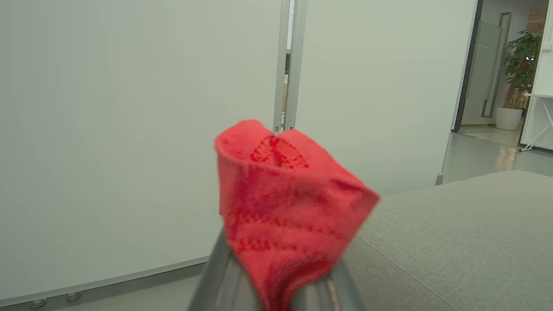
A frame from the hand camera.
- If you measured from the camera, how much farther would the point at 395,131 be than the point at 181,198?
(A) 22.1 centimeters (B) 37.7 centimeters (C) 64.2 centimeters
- B
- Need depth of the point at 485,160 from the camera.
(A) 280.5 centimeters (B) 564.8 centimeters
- A
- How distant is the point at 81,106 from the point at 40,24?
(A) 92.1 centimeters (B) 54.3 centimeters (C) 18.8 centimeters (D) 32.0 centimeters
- C
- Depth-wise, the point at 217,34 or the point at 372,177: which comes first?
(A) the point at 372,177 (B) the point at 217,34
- B
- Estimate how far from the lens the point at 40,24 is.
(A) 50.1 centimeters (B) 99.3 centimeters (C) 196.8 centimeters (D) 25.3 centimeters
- A
